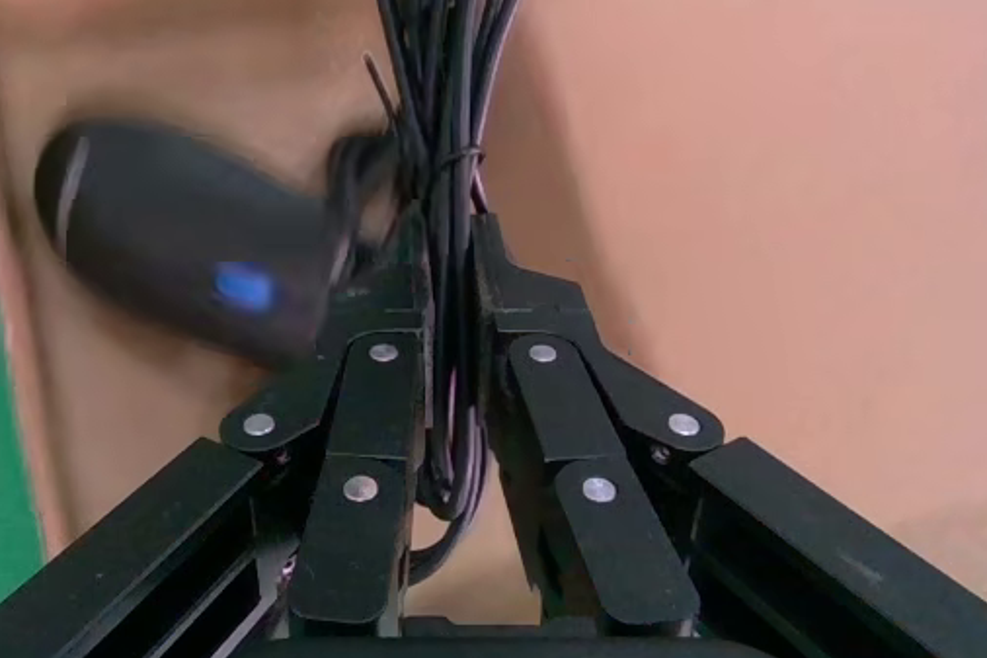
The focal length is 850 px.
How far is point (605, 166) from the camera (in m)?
0.266
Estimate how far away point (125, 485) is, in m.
0.260
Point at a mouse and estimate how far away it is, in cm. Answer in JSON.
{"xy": [184, 235], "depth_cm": 26.2}
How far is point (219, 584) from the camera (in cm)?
8.9
